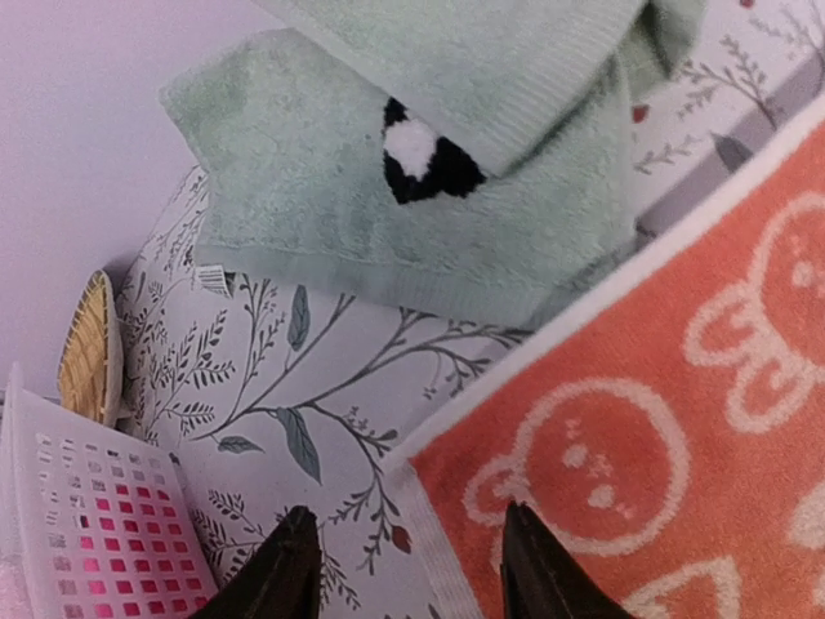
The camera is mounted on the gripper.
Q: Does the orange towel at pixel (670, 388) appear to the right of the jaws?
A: Yep
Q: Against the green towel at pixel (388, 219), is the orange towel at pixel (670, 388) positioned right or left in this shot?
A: Right
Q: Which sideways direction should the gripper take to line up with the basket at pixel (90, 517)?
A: Left
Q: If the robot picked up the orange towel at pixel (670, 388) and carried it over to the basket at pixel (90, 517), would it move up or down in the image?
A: Down
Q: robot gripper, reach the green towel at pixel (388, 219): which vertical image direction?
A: Up
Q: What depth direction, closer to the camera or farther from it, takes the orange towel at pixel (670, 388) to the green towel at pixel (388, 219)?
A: Farther
